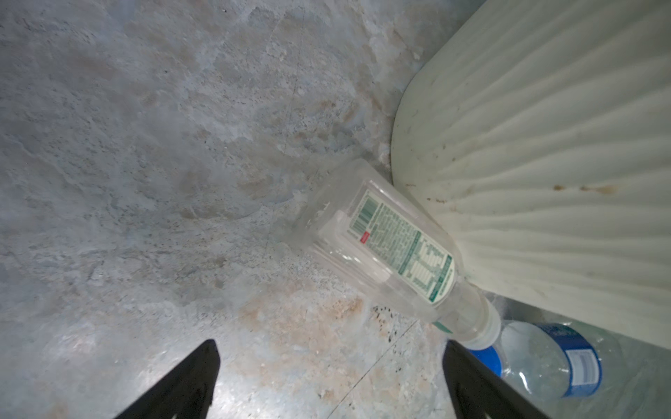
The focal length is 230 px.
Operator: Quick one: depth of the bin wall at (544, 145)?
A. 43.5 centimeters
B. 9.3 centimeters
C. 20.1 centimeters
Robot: B
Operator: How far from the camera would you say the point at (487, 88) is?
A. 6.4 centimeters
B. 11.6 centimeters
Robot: B
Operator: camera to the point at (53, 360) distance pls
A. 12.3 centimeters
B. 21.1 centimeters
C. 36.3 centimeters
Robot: A
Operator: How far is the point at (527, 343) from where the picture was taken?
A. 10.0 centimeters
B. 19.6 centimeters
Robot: B
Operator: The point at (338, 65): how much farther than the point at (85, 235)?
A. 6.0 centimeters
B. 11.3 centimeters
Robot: A
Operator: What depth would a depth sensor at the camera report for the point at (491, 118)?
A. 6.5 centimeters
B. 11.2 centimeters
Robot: B
